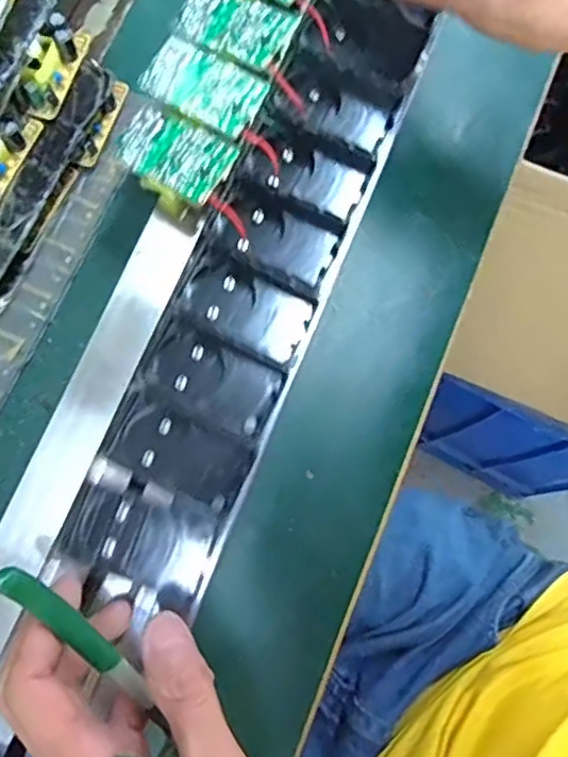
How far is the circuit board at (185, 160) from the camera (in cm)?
34.3
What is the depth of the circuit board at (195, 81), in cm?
35.3
